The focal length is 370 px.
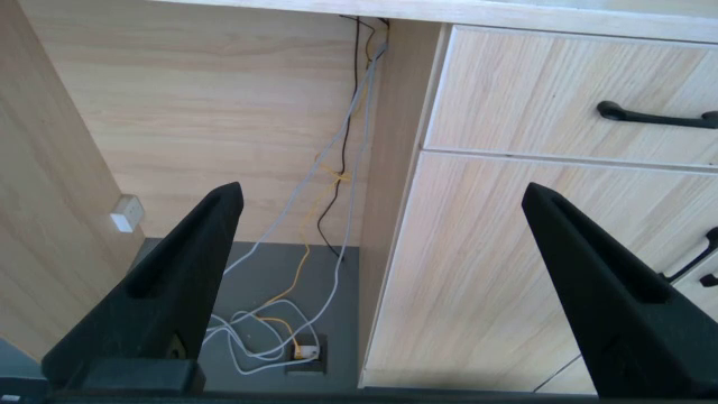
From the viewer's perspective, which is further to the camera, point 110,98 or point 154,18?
point 110,98

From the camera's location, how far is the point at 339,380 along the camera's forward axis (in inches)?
41.52

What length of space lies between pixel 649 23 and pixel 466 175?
189mm

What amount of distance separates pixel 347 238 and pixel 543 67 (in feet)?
3.223

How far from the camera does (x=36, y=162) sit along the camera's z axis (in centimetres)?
84.6

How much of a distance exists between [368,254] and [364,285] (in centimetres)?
16.2

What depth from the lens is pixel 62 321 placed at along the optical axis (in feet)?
3.157

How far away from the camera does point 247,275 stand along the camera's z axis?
121.2 centimetres

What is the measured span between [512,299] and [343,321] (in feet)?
2.103

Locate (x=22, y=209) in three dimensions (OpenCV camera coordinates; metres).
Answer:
(-0.719, -0.031, 0.828)

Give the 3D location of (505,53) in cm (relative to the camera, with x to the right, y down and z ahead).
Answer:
(11.6, -13.7, 31.2)

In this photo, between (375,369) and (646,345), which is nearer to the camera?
(646,345)

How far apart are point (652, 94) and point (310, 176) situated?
84.4cm

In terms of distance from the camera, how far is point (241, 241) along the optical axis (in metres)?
1.296

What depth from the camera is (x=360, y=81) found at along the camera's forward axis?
85.8 cm

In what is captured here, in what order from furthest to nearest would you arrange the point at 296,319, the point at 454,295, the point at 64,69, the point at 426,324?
the point at 296,319 > the point at 64,69 > the point at 426,324 > the point at 454,295

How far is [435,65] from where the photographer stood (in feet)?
1.074

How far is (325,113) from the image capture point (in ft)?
3.072

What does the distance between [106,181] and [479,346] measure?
1.039 meters

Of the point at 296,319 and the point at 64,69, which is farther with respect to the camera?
the point at 296,319

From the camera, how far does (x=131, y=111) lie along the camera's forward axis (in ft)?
3.114

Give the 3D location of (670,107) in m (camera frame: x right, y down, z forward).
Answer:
(0.274, -0.104, 0.347)

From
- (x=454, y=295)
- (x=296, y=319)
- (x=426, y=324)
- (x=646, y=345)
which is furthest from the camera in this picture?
(x=296, y=319)
